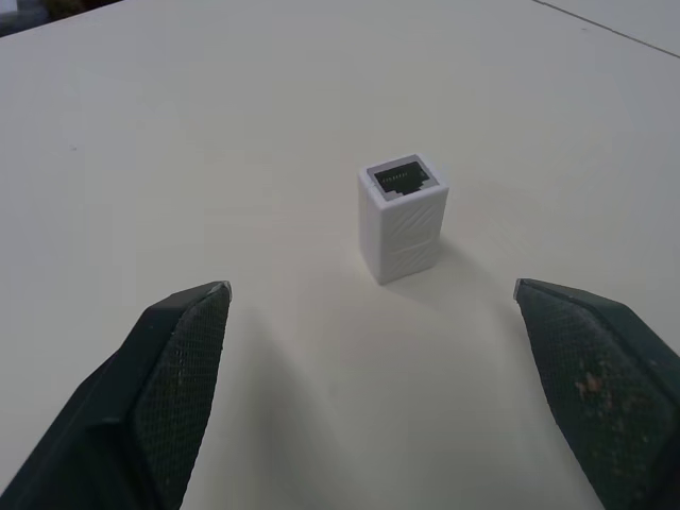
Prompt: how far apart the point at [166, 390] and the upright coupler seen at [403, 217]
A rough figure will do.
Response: Roughly 7 cm.

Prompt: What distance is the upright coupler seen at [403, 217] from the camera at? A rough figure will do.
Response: Roughly 10 cm.

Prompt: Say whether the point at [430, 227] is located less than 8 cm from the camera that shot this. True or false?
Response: False.

